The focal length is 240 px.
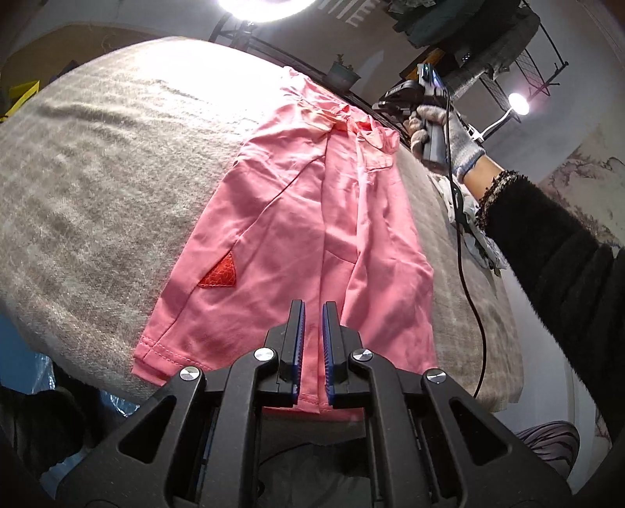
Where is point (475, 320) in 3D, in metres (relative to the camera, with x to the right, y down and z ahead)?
(0.264, 0.119, 0.314)

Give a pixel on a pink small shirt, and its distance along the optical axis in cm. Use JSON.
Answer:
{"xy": [313, 235], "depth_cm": 19.2}

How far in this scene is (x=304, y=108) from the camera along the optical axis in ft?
1.095

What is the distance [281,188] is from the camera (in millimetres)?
201

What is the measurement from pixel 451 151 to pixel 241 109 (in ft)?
0.977

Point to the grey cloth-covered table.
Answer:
(98, 176)

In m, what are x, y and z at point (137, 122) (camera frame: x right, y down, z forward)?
(-0.174, -0.124, 0.165)

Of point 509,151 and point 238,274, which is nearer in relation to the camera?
point 238,274

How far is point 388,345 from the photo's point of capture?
0.183 m

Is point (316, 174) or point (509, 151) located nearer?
point (316, 174)

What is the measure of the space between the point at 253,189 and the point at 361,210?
0.418 feet

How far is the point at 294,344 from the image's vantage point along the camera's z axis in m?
0.090

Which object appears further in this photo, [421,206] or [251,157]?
[421,206]

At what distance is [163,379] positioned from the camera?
8.9 cm

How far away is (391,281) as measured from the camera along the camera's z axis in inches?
8.80

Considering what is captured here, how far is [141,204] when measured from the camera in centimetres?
13.7

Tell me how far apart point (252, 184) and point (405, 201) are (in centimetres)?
25.9

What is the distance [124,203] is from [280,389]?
0.518 ft

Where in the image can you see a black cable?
[461,275]

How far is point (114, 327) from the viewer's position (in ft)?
0.304
